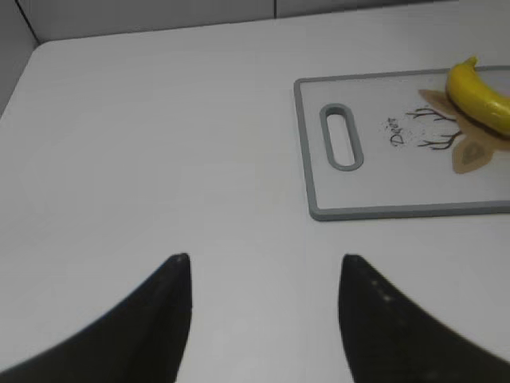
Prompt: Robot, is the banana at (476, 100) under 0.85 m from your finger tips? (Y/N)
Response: Y

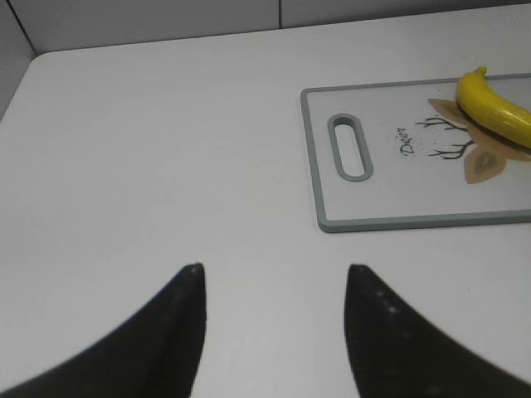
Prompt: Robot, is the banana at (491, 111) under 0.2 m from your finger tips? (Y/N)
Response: N

